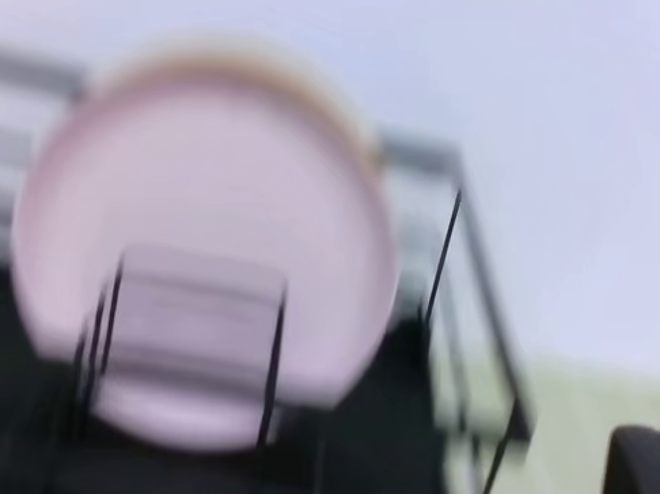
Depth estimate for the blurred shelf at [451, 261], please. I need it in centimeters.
Somewhere near 58.8 centimetres.

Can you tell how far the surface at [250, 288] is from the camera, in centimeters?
Close to 41.8 centimetres.

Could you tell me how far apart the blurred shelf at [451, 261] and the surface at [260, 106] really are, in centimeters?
Roughly 24.0 centimetres.

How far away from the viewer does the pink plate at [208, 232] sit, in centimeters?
That's 41.3 centimetres.

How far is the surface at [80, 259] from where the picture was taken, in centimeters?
It's 40.3 centimetres away.

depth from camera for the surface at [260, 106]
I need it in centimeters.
The surface at [260, 106] sits about 39.5 centimetres away.

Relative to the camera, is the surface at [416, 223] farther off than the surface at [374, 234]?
yep

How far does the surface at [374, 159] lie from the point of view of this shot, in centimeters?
Maybe 39.7 centimetres.

